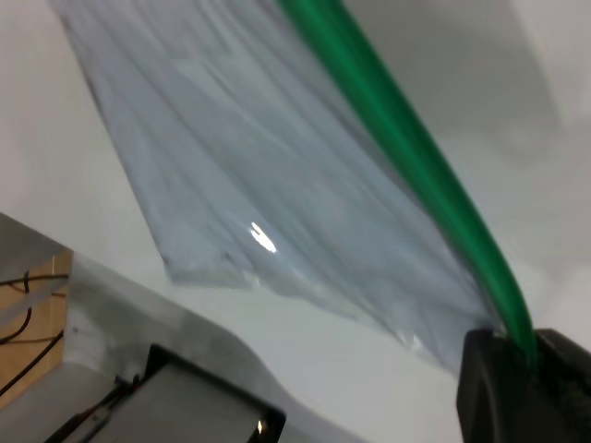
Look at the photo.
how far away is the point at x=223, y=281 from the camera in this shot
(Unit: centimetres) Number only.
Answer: 28.4
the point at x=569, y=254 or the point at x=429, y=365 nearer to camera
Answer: point at x=569, y=254
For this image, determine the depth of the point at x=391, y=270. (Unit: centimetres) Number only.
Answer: 24.2
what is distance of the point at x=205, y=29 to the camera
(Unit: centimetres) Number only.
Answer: 23.1
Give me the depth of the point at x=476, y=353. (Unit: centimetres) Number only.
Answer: 12.3
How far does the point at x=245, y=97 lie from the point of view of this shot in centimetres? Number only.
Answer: 23.6
